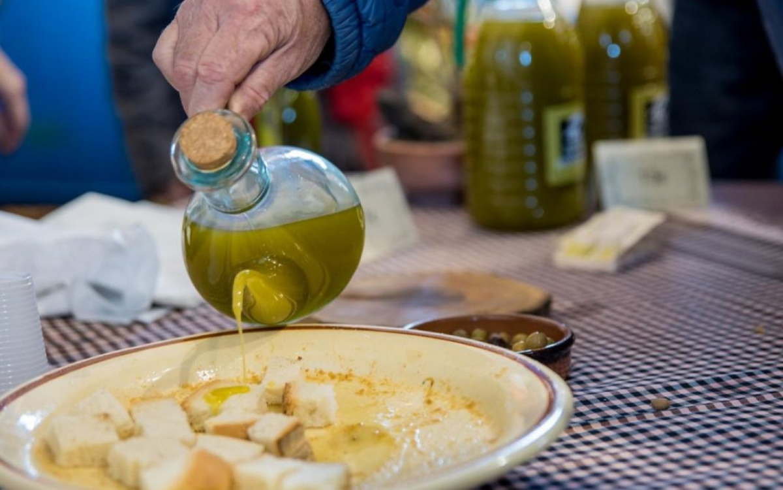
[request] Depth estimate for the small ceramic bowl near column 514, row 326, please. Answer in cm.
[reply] 109 cm
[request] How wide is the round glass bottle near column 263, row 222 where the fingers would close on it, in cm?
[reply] 11 cm
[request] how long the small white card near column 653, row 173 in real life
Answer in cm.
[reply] 11 cm
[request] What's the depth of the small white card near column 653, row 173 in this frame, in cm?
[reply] 153 cm
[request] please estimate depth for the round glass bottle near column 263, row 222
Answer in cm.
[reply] 99 cm
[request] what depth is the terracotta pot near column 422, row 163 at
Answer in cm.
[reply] 163 cm
